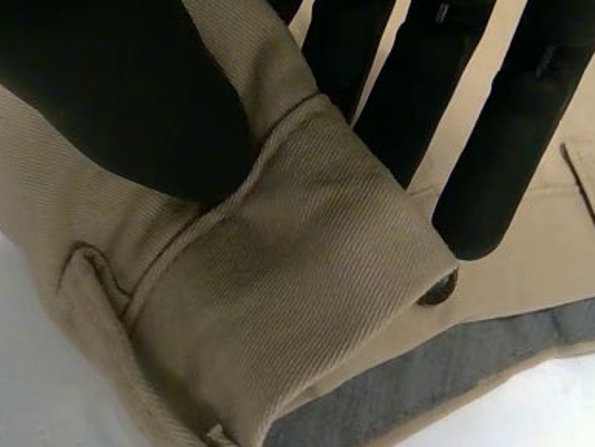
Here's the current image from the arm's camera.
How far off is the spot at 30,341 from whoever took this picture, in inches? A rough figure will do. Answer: 5 inches.
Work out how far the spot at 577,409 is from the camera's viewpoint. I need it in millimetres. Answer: 200 millimetres.
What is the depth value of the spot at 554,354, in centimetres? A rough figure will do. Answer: 20 centimetres.
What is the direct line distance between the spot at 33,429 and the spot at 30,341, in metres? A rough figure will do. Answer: 0.02 metres.
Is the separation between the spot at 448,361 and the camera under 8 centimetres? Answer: No.
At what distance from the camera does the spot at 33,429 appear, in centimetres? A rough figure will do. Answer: 13 centimetres.
